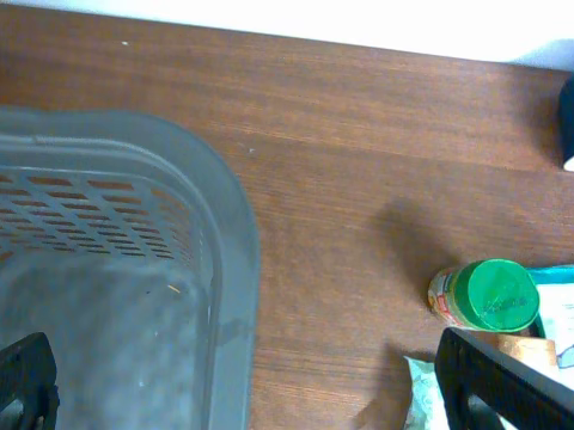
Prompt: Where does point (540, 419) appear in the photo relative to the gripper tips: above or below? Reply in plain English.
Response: In the photo, point (540, 419) is below the gripper tips.

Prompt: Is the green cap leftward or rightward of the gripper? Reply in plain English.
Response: It's right for the green cap.

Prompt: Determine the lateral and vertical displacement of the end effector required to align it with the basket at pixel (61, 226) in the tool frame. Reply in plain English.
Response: The gripper should go 14.9 centimetres left and 7.2 centimetres down.

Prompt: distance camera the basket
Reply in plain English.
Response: Roughly 31.0 centimetres.

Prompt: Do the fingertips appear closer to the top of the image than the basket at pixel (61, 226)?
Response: No.

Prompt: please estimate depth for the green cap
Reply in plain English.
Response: Depth: 35.4 centimetres.

